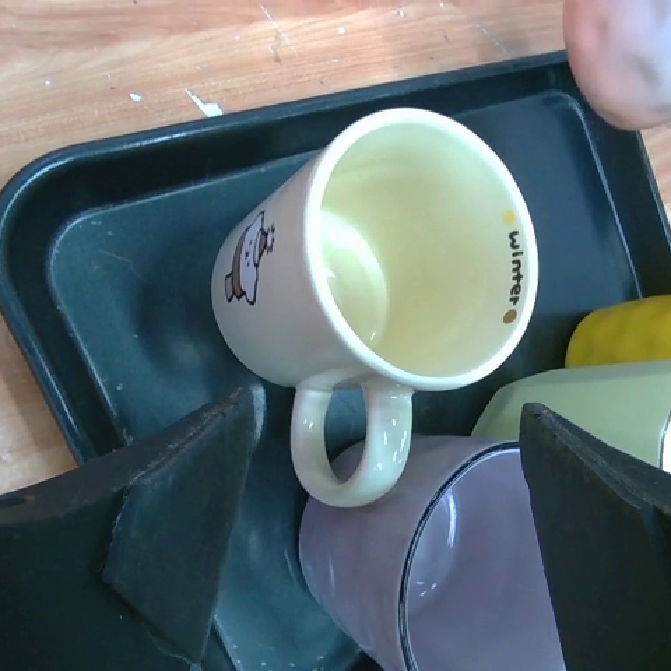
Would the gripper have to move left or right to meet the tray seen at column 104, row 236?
left
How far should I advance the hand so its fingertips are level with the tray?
6.9 cm
